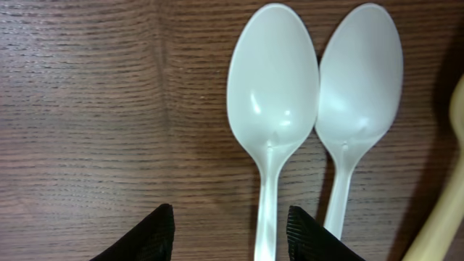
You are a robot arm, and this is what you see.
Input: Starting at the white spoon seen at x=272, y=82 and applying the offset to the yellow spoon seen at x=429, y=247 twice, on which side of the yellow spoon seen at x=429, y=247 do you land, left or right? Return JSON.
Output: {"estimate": "right"}
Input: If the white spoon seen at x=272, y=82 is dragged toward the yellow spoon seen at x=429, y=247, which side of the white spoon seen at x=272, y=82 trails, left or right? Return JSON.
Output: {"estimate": "left"}
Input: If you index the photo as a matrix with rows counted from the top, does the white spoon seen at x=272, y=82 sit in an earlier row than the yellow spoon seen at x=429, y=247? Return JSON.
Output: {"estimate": "yes"}
